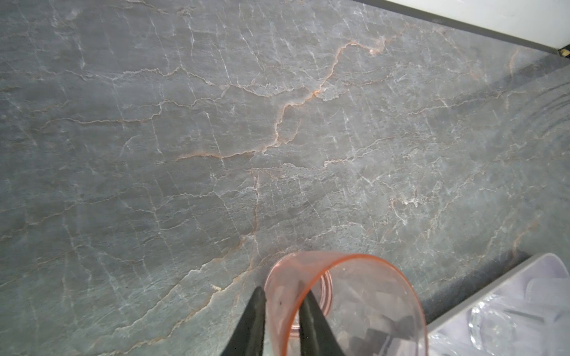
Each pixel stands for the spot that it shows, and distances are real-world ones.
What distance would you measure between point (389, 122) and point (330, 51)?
0.095 meters

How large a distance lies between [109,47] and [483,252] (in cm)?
40.6

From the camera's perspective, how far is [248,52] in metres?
0.181

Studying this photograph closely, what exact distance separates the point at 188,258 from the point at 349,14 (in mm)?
284

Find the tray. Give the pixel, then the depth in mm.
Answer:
(493, 296), 214 mm

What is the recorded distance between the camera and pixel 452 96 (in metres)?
0.261

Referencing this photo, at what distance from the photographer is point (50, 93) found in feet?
0.431

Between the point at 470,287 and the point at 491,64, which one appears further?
the point at 491,64

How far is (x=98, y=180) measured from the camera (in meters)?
0.131

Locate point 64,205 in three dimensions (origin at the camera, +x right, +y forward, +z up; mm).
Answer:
(-136, 124, -14)

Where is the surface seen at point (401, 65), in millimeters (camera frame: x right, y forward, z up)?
(143, 241, 131)

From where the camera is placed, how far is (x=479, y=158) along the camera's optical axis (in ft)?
0.841

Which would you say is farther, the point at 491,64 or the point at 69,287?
the point at 491,64

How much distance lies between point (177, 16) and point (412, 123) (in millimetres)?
254

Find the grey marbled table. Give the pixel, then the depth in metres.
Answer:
[216, 154], 0.157 metres

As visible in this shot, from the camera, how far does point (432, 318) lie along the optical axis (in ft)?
0.634

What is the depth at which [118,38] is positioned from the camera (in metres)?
0.150

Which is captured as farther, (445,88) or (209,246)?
(445,88)

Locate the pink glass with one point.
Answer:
[370, 308]

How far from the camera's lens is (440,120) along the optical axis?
24.7 centimetres
